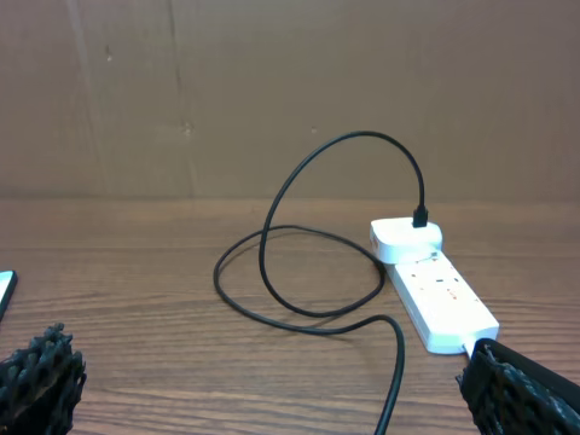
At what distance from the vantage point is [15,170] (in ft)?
2.09

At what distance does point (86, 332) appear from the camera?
361mm

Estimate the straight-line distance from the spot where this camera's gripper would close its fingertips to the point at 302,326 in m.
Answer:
0.27

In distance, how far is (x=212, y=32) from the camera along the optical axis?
20.90 inches

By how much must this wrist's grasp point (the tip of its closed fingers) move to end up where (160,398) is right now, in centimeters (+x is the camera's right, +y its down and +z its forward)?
(-9.7, 10.4, 20.3)

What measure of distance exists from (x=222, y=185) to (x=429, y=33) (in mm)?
368

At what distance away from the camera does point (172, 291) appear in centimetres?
41.5

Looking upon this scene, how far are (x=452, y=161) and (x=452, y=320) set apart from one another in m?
0.33

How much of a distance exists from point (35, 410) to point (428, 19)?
0.58 m

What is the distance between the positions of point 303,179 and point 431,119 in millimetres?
207

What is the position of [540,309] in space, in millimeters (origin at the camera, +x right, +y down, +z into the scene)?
(242, 89, 384)

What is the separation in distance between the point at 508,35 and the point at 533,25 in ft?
0.10

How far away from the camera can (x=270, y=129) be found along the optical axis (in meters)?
0.59

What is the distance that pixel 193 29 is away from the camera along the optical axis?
1.739 feet

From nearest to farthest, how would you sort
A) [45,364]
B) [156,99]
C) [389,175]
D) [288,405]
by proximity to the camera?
[45,364] < [288,405] < [156,99] < [389,175]

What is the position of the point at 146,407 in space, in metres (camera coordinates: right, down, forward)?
(-0.107, 0.143, 0.290)

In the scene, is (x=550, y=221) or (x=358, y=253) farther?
(x=550, y=221)

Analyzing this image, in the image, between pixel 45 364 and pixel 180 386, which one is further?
pixel 180 386

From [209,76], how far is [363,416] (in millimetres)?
471

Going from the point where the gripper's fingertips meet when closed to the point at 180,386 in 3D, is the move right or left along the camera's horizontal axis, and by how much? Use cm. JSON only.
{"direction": "left", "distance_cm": 8.4}

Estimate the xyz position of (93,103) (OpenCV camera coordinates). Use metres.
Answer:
(-0.297, -0.172, 0.581)

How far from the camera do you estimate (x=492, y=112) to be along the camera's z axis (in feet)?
1.85

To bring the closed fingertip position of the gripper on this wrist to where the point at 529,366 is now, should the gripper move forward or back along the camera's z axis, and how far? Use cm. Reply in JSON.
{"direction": "back", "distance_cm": 1.7}

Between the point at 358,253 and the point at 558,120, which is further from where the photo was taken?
the point at 558,120

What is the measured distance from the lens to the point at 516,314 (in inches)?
14.90

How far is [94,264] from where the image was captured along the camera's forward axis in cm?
46.5

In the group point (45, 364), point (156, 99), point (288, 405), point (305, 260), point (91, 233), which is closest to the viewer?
point (45, 364)
